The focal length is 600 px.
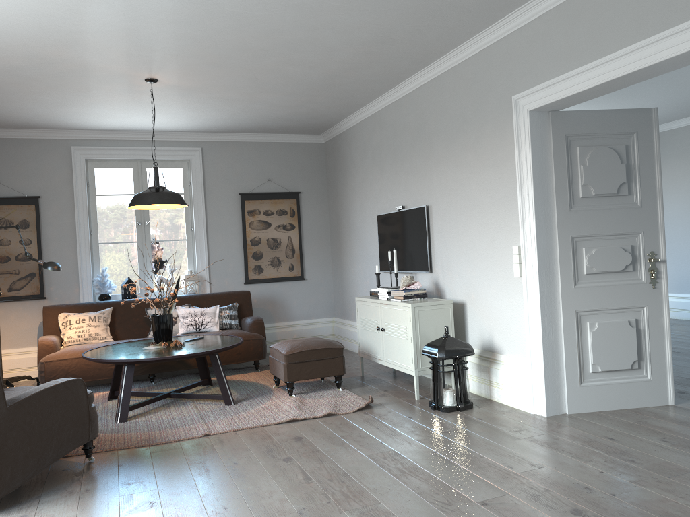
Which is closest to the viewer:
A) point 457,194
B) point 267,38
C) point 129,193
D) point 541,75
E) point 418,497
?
point 418,497

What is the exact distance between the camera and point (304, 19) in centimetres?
395

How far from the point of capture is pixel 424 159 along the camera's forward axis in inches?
213

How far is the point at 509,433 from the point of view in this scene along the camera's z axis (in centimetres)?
373

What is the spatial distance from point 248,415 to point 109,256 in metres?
3.35

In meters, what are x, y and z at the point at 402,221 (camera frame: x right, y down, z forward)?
(0.56, -0.32, 5.79)

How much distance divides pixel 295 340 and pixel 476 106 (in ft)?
8.10

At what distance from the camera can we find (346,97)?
5960 mm

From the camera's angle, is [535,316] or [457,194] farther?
[457,194]

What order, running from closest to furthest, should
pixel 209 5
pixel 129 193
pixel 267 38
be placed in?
1. pixel 209 5
2. pixel 267 38
3. pixel 129 193

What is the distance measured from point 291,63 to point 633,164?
2.69m

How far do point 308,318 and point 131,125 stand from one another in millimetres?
3142

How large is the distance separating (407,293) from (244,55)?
89.7 inches

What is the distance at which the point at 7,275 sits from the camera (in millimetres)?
6443

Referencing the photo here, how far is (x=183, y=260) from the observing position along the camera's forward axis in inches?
283

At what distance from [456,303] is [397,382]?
924 millimetres

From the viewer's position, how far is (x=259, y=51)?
14.8ft

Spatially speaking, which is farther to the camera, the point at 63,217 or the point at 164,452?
the point at 63,217

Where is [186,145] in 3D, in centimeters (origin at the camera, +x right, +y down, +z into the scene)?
(-190, -132, 720)

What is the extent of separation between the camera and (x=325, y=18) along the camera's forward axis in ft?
12.9

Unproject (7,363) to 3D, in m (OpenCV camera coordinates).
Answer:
(-3.63, 1.18, 6.42)

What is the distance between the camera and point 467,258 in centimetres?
483
